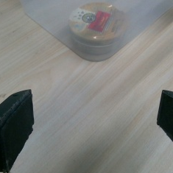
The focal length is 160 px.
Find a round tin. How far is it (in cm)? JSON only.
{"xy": [97, 28], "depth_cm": 18.9}
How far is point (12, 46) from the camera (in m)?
0.218
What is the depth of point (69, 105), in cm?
17.2
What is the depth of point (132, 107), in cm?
16.7
